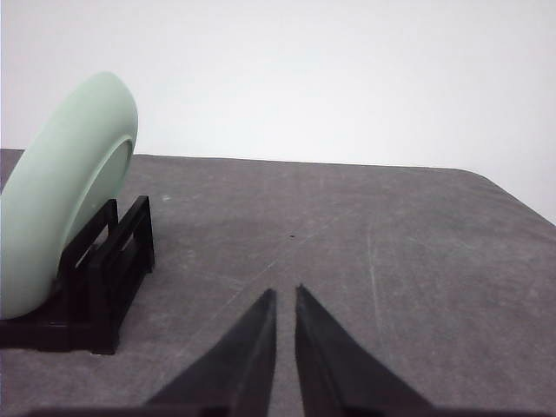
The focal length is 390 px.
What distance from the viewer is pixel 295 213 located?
1.801 ft

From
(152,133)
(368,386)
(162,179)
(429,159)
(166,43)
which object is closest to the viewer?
(368,386)

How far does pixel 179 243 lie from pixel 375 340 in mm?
243

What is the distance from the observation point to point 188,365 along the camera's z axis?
29.3 centimetres

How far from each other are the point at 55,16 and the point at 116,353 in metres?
0.60

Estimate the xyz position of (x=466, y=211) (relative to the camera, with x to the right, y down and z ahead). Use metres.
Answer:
(0.271, 0.006, 0.592)

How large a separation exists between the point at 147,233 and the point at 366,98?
1.626ft

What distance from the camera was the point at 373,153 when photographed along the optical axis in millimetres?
765

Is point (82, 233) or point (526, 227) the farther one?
point (526, 227)

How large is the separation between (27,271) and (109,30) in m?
0.55

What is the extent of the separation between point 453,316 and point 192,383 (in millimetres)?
345

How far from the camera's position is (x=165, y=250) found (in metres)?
0.44

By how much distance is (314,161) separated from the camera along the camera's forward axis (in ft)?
2.51

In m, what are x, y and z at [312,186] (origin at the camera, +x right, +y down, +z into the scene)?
(0.044, -0.035, 0.644)

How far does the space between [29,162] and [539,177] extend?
867 millimetres

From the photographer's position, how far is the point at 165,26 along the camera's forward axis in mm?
658

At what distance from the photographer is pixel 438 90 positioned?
0.72 meters

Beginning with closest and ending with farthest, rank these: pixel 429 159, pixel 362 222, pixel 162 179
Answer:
pixel 362 222 → pixel 162 179 → pixel 429 159

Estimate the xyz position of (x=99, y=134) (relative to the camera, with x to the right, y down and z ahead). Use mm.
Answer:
(-120, -47, 255)

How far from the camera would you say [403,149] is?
765 mm

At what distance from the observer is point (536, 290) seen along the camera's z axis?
41.3 cm

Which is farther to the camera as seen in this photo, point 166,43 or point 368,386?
point 166,43

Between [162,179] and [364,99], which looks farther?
[364,99]
